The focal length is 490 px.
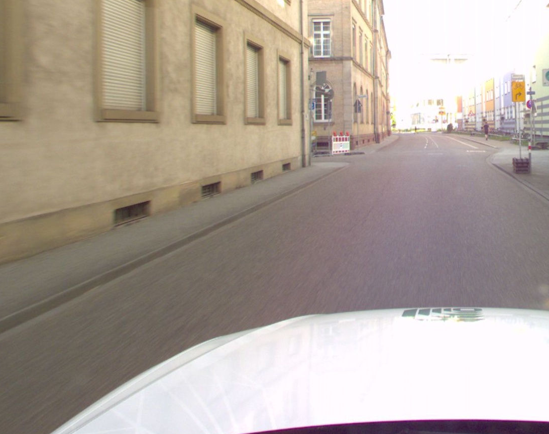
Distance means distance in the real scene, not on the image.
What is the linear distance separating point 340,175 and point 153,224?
8.78 m

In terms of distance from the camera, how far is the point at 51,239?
745 centimetres

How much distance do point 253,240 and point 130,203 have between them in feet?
6.70

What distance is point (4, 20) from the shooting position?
6583mm

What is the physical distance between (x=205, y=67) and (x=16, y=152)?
547cm

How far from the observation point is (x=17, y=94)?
6740 millimetres

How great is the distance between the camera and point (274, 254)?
7.24 metres

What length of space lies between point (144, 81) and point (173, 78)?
0.69 m

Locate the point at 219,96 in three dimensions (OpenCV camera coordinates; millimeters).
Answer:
(-1207, -2784, 12107)

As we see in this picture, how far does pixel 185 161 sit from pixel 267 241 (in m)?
3.23

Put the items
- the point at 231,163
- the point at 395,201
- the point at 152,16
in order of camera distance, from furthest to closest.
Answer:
the point at 231,163 → the point at 395,201 → the point at 152,16

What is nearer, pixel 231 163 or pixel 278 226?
pixel 278 226

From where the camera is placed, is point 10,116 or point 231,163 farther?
point 231,163

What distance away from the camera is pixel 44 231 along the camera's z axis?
23.9 ft

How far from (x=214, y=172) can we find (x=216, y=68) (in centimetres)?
243

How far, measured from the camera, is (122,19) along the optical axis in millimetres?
8661

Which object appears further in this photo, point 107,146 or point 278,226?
point 278,226

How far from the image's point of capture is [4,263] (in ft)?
22.7

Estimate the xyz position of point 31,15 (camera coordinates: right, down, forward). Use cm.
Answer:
(-280, -244, 680)

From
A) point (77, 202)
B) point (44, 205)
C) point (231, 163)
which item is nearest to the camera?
point (44, 205)

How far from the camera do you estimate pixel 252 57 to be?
557 inches

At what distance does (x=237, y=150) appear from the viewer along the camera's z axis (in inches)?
512

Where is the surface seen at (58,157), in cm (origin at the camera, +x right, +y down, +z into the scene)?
(-258, -83, 739)
